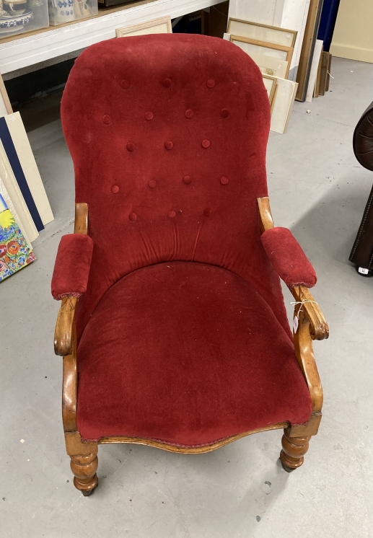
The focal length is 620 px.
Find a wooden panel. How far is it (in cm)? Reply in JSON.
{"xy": [189, 448], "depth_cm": 142.7}
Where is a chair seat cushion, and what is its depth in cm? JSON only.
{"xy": [185, 359], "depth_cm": 143.5}
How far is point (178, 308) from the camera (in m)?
1.558
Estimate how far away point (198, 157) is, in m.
1.658
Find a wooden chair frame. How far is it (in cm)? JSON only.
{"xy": [290, 433], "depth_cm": 147.3}
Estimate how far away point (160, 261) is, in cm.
174.9
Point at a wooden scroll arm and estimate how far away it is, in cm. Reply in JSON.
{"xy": [69, 340], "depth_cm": 133.1}
